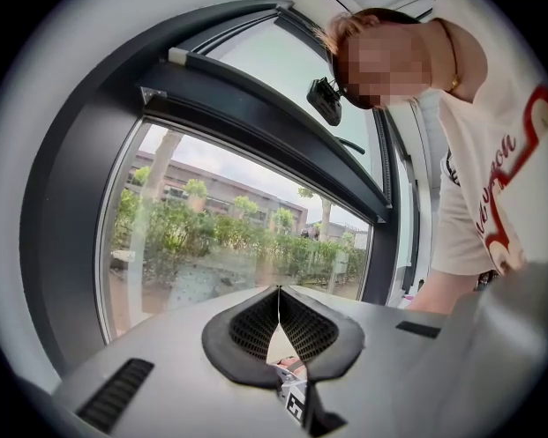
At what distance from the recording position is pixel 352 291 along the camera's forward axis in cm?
53.7

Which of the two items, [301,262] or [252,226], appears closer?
[252,226]

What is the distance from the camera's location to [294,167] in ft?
0.93

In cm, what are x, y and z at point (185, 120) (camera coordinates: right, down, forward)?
(-15.3, -17.0, 17.4)

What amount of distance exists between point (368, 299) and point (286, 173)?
67.4 cm

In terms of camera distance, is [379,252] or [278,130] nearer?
[278,130]

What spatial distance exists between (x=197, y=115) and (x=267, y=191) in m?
0.21

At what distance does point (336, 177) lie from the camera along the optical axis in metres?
0.29

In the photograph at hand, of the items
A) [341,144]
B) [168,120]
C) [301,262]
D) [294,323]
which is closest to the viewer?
[294,323]

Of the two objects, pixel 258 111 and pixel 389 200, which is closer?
pixel 258 111

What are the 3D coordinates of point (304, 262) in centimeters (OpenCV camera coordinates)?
(9.1, 12.9, 38.0)

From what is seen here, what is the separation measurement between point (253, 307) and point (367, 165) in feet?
2.42

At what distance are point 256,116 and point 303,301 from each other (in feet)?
0.81

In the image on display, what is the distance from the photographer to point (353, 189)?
12.97 inches

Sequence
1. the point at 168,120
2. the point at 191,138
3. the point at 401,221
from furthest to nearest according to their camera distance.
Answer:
1. the point at 401,221
2. the point at 191,138
3. the point at 168,120

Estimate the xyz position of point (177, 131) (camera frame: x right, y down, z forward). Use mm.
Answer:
(-185, -166, 196)

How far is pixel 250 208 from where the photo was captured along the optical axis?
0.30m

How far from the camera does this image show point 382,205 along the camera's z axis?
458 mm

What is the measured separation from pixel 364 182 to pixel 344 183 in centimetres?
12.9

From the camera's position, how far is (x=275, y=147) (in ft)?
0.78

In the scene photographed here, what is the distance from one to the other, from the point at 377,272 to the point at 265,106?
2.401 ft

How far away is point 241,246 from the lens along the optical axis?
296 millimetres

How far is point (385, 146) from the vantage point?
531 mm
